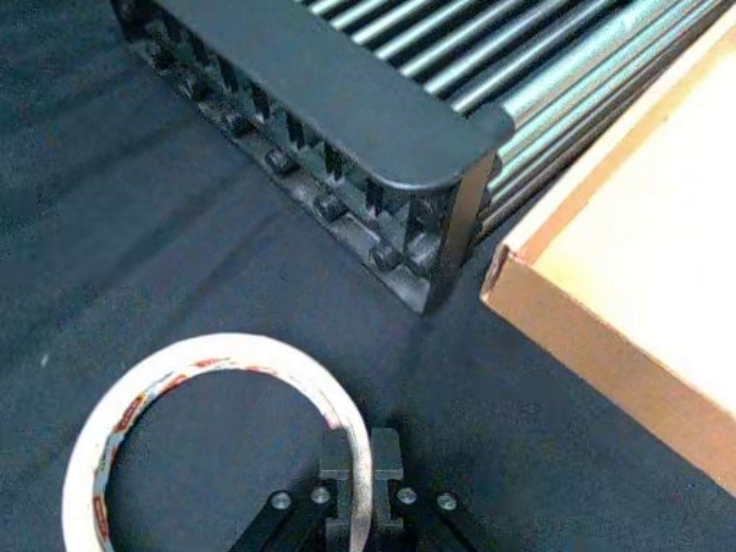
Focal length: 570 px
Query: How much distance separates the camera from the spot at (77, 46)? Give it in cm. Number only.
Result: 29.7
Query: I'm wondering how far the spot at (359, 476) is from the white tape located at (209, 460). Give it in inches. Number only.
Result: 2.1
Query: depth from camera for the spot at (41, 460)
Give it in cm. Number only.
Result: 18.6
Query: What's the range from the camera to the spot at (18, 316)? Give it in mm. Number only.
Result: 214
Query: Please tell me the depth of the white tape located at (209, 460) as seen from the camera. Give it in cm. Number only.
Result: 18.8
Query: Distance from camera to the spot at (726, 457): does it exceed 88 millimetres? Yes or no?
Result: Yes.
